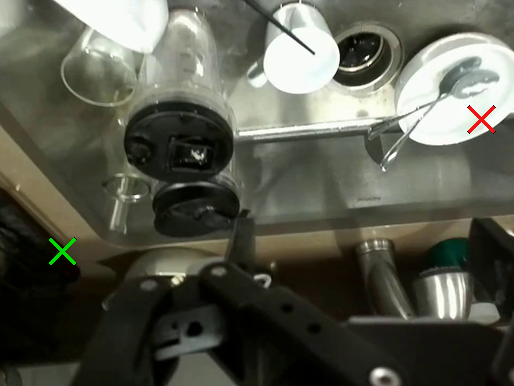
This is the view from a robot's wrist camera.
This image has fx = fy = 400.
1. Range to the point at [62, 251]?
0.647 m
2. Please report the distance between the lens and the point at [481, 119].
0.542 m
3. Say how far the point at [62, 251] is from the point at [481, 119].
0.663 m
